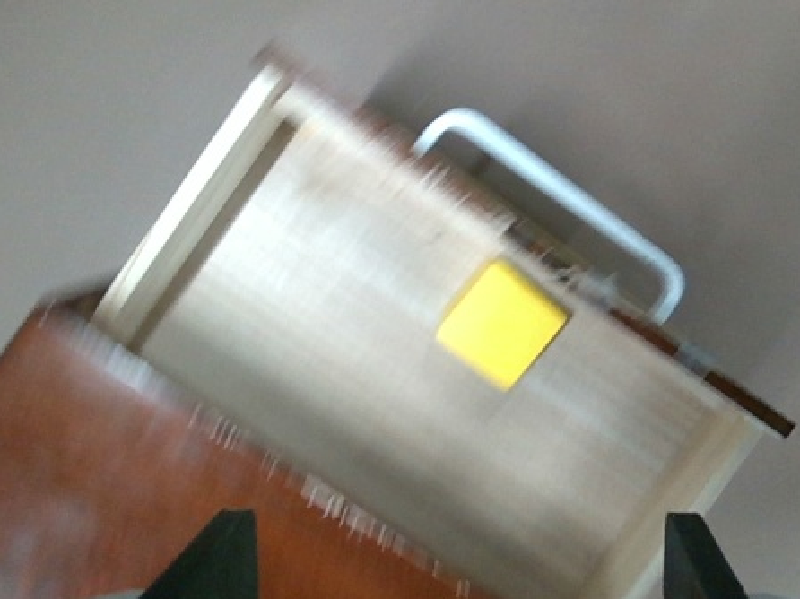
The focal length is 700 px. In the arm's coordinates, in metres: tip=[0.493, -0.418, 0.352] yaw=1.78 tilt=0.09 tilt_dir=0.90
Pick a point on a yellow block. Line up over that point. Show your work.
Yellow block: pixel (503, 320)
Where the gripper would land: (464, 318)
Gap right in the image ~ 0.020 m
Gap up in the image ~ 0.000 m
Image right, in the arm's axes = (cos(yaw), sin(yaw)) = (cos(1.78), sin(1.78)) = (-0.208, 0.978)
Image up, in the arm's axes = (-sin(yaw), cos(yaw)) = (-0.978, -0.208)
Move = gap right * image right + gap up * image up = 0.020 * (-0.208, 0.978) + 0.000 * (-0.978, -0.208) = (-0.004, 0.020) m
Target = tip + move = (0.493, -0.418) + (-0.004, 0.020) = (0.489, -0.398) m
Length of the move = sqrt((-0.004)**2 + 0.020**2) = 0.02040 m
Lined up to begin with (within 0.02 m)? 0.02040 >= 0.02, so no
